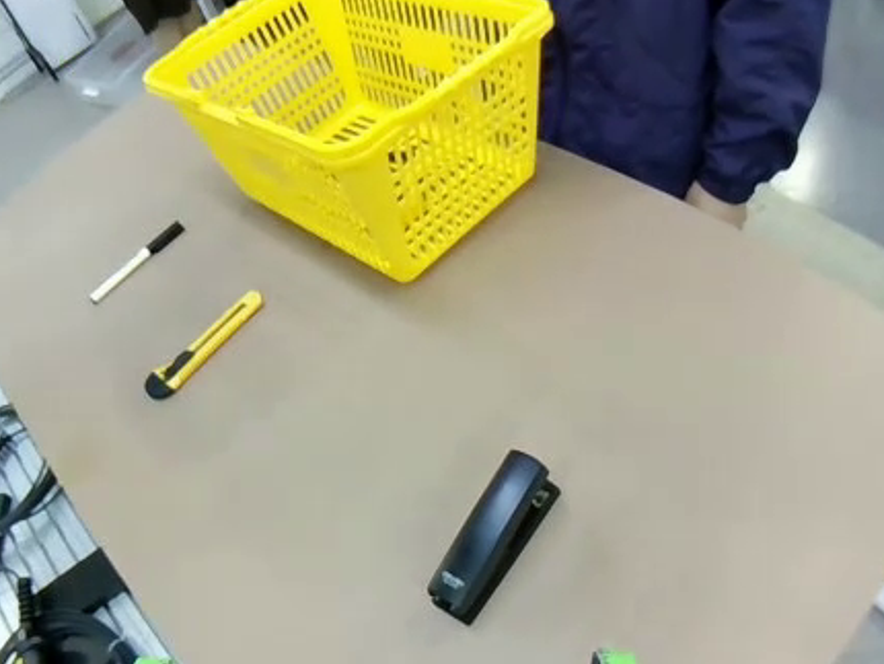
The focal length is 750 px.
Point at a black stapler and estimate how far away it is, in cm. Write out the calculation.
Location: (494, 533)
Edge pixels: (446, 613), (539, 463)
Span in the image = sqrt((539 - 446)^2 + (613 - 463)^2) = 176 px
True span ≈ 11.7 cm
Distance from the camera = focal length * true span / span in the image = 750 * 11.7 / 176 = 49.9 cm
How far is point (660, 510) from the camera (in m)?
0.501
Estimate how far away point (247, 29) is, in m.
0.716
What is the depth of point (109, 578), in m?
0.769
